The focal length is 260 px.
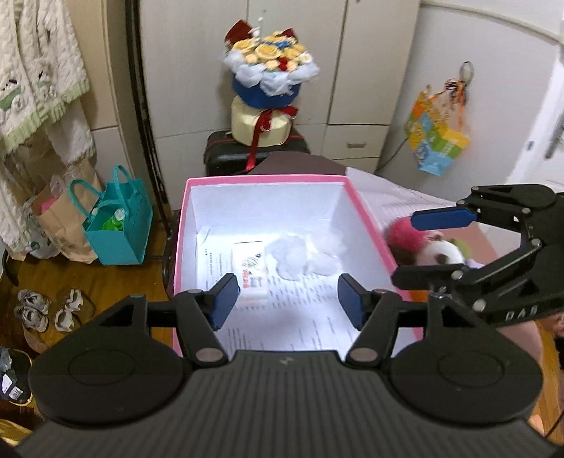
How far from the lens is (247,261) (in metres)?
0.33

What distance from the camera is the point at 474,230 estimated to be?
472 millimetres

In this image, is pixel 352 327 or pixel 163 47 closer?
pixel 352 327

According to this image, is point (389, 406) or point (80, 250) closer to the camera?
point (389, 406)

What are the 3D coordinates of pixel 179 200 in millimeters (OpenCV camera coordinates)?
(-474, -78, 1125)

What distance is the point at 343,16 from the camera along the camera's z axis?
0.73 metres

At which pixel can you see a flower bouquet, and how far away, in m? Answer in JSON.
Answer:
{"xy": [271, 70], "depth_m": 0.592}

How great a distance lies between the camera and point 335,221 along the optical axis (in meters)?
0.37

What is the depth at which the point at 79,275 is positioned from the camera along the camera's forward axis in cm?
95.7

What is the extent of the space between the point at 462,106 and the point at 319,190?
2.459 feet

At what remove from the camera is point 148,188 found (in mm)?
1097

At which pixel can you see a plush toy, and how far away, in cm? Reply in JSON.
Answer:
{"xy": [441, 254], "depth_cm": 32.1}

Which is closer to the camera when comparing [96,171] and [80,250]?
[80,250]

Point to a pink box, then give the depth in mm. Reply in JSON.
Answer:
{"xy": [268, 180], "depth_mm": 321}

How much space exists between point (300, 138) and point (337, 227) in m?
0.62

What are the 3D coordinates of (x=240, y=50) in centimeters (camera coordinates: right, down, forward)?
(-11.3, -43.1, 57.4)

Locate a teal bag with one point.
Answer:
(116, 226)

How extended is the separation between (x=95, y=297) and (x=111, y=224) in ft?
1.27

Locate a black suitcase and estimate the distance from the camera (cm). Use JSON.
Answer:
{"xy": [226, 148], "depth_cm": 82.6}

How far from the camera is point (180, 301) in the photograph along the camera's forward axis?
92 mm

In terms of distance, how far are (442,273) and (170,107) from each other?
948 mm

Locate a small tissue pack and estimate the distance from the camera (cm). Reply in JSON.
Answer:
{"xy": [250, 271], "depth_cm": 31.9}

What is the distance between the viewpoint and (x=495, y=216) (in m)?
0.16
